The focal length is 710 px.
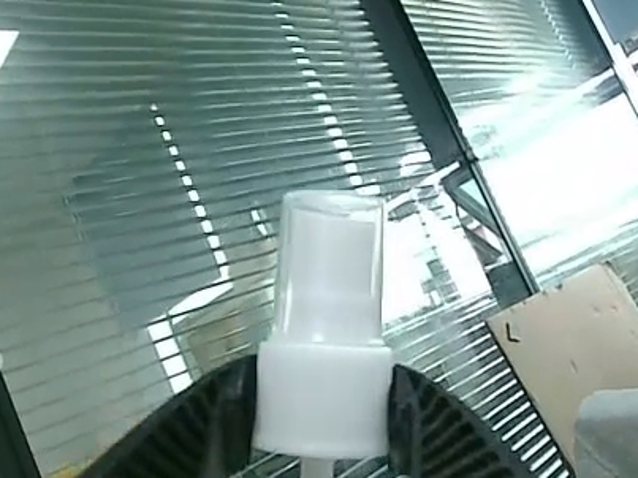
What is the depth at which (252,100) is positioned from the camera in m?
1.015

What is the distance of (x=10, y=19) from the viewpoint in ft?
2.743

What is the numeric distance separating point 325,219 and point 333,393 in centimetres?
3.3

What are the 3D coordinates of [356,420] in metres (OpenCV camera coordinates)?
(0.007, 0.032, 0.126)

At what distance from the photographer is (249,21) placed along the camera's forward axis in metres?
1.076

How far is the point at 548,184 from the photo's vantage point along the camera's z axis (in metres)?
1.412

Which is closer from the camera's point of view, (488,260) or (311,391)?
(311,391)

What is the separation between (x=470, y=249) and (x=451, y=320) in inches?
6.05

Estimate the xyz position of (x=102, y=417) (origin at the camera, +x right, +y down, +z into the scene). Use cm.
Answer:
(-21.5, 17.7, 71.1)

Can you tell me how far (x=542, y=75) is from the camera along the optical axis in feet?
5.152

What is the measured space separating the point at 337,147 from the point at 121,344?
0.470m

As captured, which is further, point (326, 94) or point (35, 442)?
point (326, 94)

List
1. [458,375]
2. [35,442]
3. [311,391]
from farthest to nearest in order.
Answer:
[458,375] > [35,442] > [311,391]

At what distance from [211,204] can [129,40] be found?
0.778 ft

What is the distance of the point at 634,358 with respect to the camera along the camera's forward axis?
1.209 metres

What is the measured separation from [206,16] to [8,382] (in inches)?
23.04

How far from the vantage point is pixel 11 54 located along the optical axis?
819mm

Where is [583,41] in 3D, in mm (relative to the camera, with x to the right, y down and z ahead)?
(649, -483, 1760)

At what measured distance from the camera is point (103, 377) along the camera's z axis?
729mm

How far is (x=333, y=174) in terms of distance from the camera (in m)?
1.048

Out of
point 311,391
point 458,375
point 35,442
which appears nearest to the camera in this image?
point 311,391

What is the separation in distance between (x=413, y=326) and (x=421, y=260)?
11.7 cm

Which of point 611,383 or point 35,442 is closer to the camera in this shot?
point 35,442
